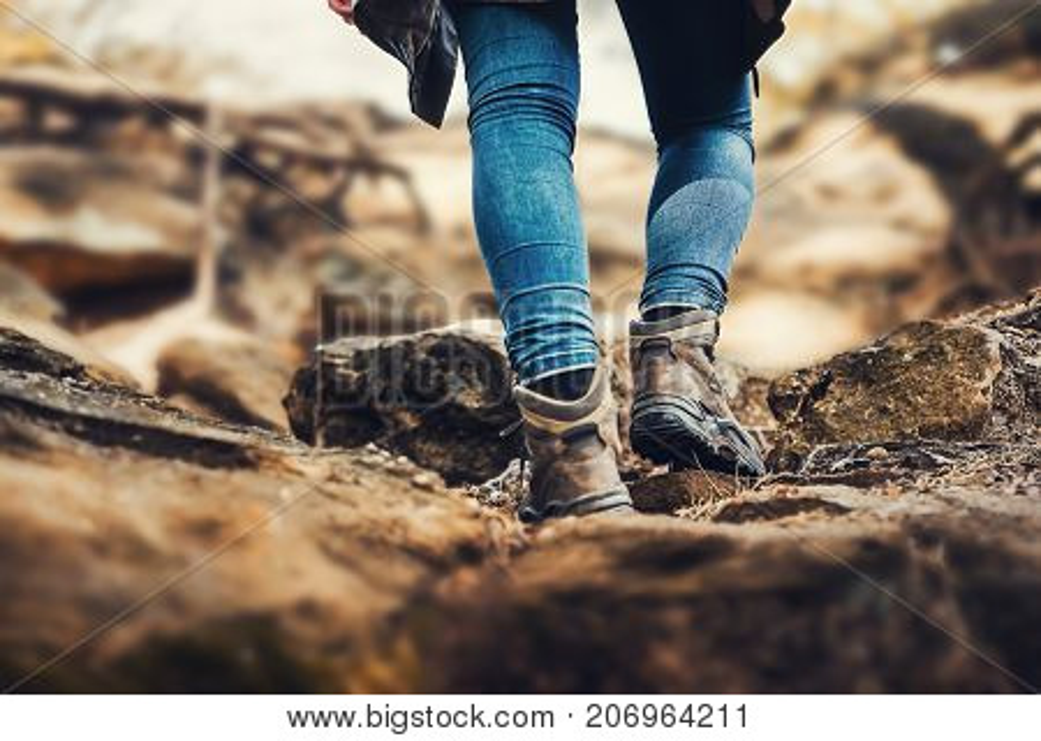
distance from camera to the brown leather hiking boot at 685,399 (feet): 6.1
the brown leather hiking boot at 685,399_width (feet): 0.3
